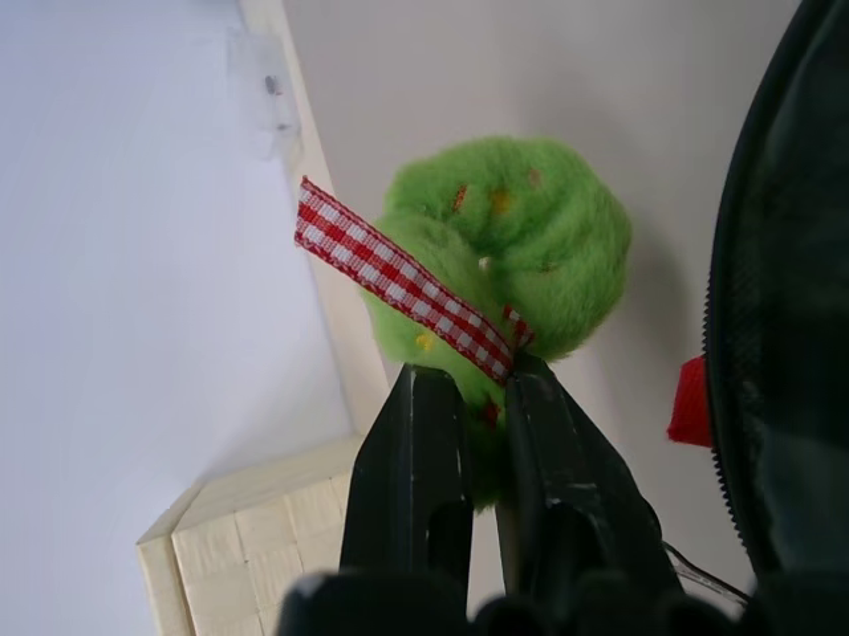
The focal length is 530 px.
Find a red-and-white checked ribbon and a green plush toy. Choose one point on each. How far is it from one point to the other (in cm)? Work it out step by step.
Red-and-white checked ribbon: pixel (399, 281), depth ~ 7.6 cm
Green plush toy: pixel (511, 259), depth ~ 9.5 cm
Difference across the image ~ 2.0 cm
Depth difference = 9.5 - 7.6 = 1.9 cm
Total distance = sqrt(difference across the image**2 + depth difference**2) = sqrt(2.0**2 + 1.9**2) = 2.8 cm
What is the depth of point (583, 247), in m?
0.095
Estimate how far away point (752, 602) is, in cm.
5.4
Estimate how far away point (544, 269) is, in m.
0.095
